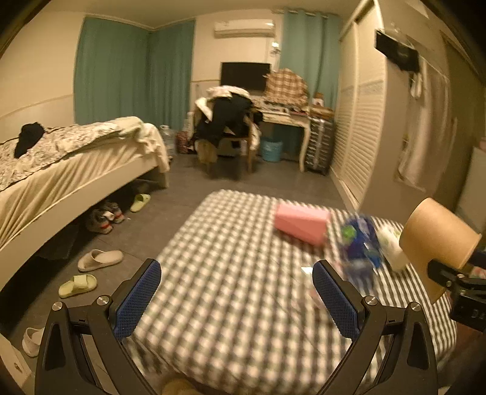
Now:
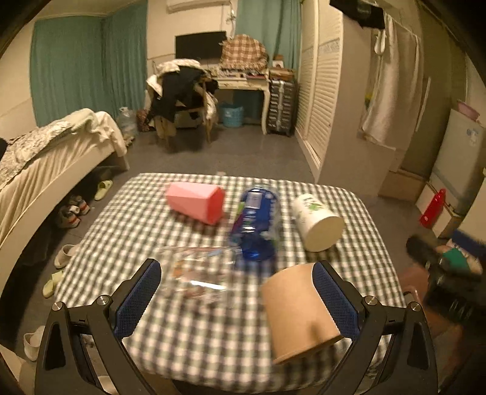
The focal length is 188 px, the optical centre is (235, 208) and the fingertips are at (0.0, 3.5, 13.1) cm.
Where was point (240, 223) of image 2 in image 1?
[356, 246]
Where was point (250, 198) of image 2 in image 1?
[360, 225]
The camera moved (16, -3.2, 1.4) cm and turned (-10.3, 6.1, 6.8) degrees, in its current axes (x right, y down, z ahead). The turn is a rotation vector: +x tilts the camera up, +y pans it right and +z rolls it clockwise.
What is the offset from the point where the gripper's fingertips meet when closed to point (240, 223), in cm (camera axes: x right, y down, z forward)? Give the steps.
In image 1: (356, 246)
Lens distortion: too large to triangulate
Depth by eye ≈ 24.2 cm
Right of the camera = (x - centre x) × depth / focal length = (240 - 235) × 24.2 / 188 = 0.6 cm
Down from the camera = (y - centre y) × depth / focal length = (223 - 208) × 24.2 / 188 = 1.9 cm
Offset = (right, down, depth) - fingertips = (0.6, 1.9, 24.2) - (0.0, 3.5, 13.1) = (0.6, -1.6, 11.1) cm
Would closing now pinch that exact spot? no
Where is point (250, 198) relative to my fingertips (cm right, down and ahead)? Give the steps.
In image 1: (360, 225)
Lens distortion: too large to triangulate
Depth by eye ≈ 27.3 cm
Right of the camera = (x - centre x) × depth / focal length = (250 - 235) × 27.3 / 188 = 2.2 cm
Down from the camera = (y - centre y) × depth / focal length = (198 - 208) × 27.3 / 188 = -1.5 cm
Offset = (right, down, depth) - fingertips = (2.2, -1.5, 27.3) - (0.0, 3.5, 13.1) = (2.2, -5.0, 14.2) cm
Would closing now pinch that exact spot? no
